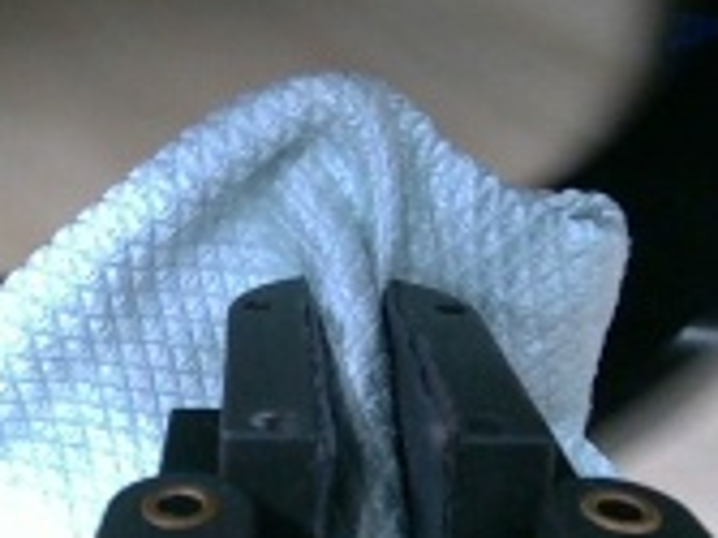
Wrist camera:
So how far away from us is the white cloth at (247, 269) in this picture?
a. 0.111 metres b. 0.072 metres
a. 0.111 metres
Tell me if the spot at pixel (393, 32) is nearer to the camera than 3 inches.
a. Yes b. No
b. No
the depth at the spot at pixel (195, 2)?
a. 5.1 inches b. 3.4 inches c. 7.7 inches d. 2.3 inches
c. 7.7 inches
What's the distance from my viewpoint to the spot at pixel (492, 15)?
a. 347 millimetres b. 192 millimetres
b. 192 millimetres
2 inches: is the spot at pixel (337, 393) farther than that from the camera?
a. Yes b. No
a. Yes
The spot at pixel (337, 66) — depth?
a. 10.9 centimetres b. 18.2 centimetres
b. 18.2 centimetres
